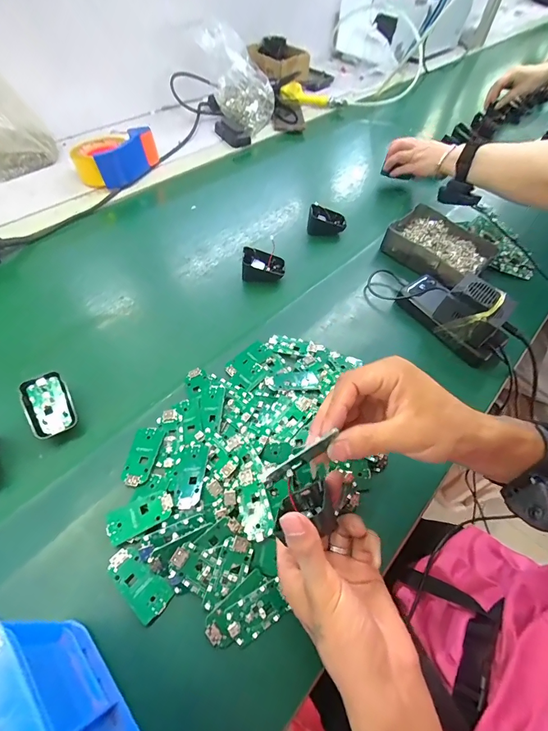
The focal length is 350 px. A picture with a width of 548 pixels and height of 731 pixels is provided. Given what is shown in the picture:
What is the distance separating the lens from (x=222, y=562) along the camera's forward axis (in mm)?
319

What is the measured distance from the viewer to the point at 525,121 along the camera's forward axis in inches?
42.75

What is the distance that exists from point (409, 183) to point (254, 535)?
29.36 inches

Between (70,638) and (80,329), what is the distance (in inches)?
23.18

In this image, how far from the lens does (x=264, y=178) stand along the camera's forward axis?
118.0cm

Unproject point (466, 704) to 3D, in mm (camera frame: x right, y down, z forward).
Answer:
(172, 302, 311)

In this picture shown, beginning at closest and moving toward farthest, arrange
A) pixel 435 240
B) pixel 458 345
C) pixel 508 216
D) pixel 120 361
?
pixel 458 345 → pixel 435 240 → pixel 508 216 → pixel 120 361

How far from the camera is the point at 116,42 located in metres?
0.878

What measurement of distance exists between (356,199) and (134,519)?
752 mm

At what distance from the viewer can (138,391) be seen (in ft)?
2.671

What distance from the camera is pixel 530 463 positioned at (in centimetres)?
28.9

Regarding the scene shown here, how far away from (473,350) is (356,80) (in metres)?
1.194

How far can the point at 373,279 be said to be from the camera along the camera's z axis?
58.0 centimetres

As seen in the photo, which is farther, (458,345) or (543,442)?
(458,345)

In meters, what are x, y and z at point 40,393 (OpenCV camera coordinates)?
(-0.259, 0.031, 0.387)

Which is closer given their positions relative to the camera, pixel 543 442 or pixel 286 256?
pixel 543 442

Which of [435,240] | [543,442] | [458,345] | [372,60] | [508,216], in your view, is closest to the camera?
[543,442]

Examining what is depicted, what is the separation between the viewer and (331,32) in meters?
1.195

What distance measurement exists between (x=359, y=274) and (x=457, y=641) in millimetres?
515

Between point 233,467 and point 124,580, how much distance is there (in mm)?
135

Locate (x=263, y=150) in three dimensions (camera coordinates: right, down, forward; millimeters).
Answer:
(-30, -580, 942)

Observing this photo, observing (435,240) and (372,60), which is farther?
(372,60)

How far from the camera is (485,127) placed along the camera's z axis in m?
1.023
